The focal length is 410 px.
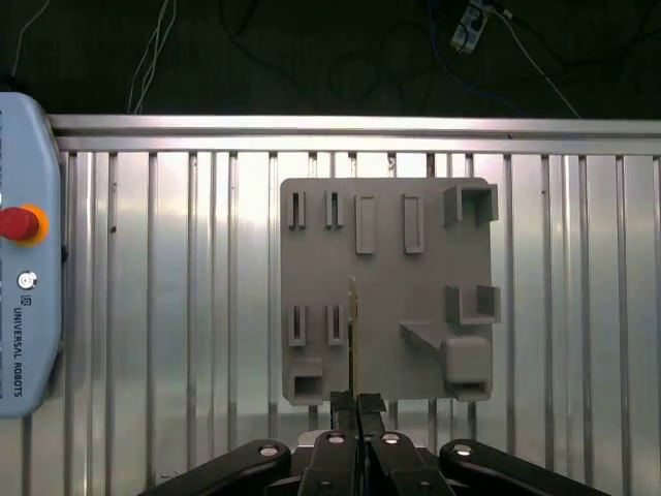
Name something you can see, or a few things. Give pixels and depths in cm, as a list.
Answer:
- grey fixture plate [382,216]: 40.3 cm
- pale teach pendant [26,269]: 36.5 cm

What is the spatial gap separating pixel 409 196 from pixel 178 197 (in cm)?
22.7

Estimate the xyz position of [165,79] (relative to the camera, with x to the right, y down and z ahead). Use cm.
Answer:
(-49.7, -53.4, 123.9)

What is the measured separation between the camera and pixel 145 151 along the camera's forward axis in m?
0.408

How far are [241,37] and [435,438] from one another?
1252mm

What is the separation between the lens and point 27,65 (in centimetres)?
123.6

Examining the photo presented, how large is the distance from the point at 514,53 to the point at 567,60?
0.172 metres

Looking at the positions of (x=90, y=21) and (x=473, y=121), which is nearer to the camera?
(x=473, y=121)

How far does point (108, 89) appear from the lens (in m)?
1.235

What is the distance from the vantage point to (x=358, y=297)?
0.399m

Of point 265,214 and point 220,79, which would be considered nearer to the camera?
point 265,214

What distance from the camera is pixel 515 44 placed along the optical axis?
1274 millimetres

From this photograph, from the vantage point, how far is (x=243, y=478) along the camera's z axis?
94 mm

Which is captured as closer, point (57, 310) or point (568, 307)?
point (57, 310)

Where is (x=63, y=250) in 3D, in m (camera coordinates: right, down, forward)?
(-0.253, -0.003, 0.387)

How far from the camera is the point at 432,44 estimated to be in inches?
49.69

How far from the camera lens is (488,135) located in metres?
0.423

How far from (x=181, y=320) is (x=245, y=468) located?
1.085 feet
